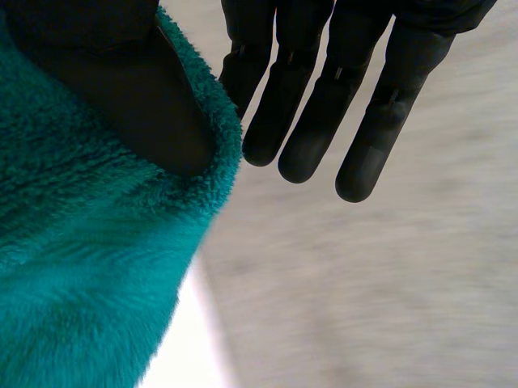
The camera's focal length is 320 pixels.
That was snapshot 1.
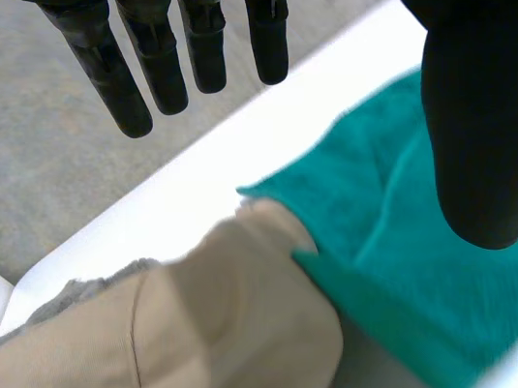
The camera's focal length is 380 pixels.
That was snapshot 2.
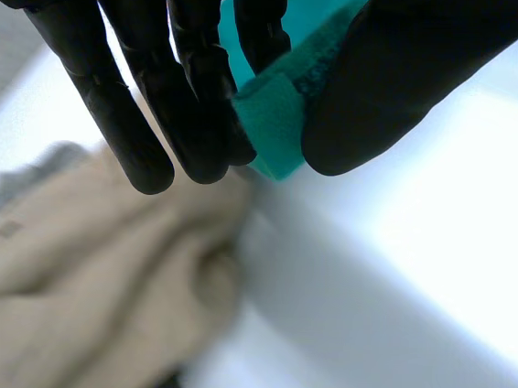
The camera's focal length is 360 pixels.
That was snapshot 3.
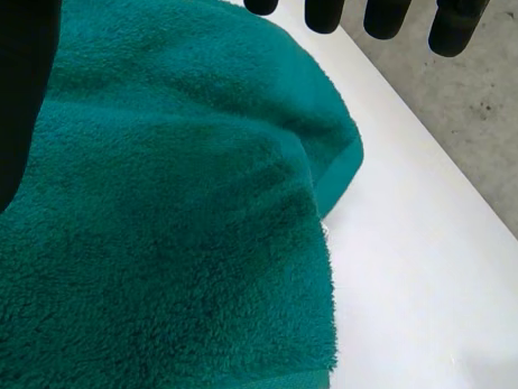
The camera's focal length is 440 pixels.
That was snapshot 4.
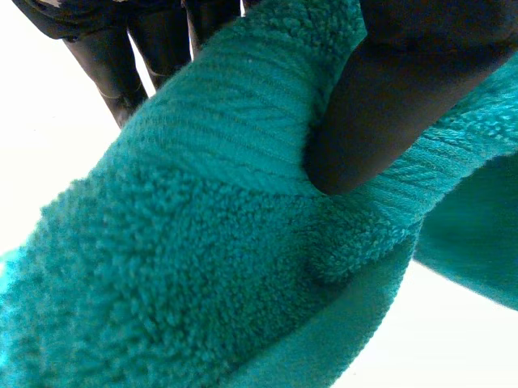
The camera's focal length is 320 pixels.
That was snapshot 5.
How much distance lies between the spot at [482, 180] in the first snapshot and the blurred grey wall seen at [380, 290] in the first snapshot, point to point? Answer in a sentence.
The distance separating the spot at [482, 180] in the first snapshot and the blurred grey wall seen at [380, 290] in the first snapshot is roughly 0.201 m.
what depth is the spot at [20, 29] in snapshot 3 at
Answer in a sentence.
Relative to the camera, the spot at [20, 29] in snapshot 3 sits at a depth of 0.652 m.
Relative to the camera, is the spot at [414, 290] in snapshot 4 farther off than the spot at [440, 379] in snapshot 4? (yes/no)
Yes.
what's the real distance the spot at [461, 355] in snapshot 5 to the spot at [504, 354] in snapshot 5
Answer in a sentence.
The distance from the spot at [461, 355] in snapshot 5 to the spot at [504, 354] in snapshot 5 is 0.078 m.
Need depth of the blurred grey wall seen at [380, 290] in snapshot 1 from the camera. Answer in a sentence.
The blurred grey wall seen at [380, 290] in snapshot 1 is at a depth of 0.433 m.
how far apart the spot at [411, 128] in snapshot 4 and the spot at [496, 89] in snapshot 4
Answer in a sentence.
Between the spot at [411, 128] in snapshot 4 and the spot at [496, 89] in snapshot 4, the distance is 0.116 m.
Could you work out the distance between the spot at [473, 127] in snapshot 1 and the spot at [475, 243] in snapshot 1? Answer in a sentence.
The direct distance between the spot at [473, 127] in snapshot 1 and the spot at [475, 243] in snapshot 1 works out to 0.158 m.
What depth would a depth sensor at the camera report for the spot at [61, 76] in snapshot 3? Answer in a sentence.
The depth of the spot at [61, 76] in snapshot 3 is 0.644 m.
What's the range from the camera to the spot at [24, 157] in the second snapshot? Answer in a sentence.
The spot at [24, 157] in the second snapshot has a depth from the camera of 0.658 m.
